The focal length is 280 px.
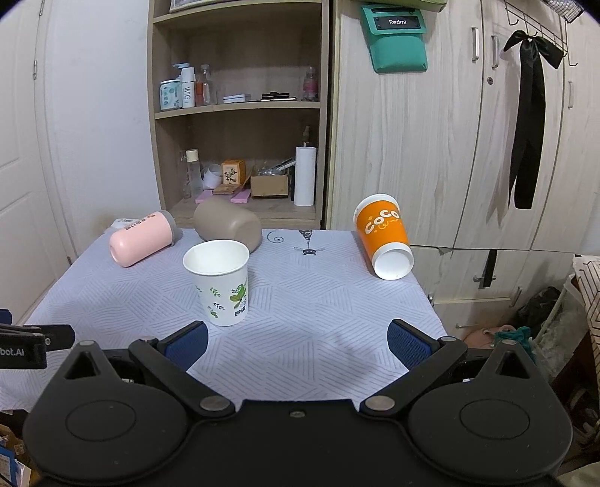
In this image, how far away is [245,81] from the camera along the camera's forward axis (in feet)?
2.656

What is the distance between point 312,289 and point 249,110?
0.773 meters

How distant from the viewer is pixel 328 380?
0.250 m

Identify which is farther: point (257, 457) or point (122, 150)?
point (122, 150)

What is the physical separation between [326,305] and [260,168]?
762 mm

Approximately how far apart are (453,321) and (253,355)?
91.2cm

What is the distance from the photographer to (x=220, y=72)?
2.587 ft

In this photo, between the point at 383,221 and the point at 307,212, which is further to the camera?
the point at 307,212

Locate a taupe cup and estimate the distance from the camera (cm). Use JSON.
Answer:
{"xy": [229, 224], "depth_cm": 39.5}

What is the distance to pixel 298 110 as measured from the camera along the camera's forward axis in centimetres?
86.8

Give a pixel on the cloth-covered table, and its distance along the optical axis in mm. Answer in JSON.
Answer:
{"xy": [319, 292], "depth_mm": 364}

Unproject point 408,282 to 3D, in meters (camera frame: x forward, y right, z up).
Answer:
(0.391, 0.163, -0.034)

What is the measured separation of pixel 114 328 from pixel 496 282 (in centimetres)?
108.7

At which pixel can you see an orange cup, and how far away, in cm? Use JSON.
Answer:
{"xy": [384, 236], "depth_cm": 38.3}

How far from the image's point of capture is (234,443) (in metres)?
0.044

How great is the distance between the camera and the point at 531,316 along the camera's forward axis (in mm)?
796

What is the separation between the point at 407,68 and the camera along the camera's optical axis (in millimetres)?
492

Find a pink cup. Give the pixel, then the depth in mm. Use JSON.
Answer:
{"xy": [144, 242], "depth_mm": 397}

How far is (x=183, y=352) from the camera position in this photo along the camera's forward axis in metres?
0.107

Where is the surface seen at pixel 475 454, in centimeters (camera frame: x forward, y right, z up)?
(3.4, 3.3, -3.6)

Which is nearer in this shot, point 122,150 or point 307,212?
point 307,212
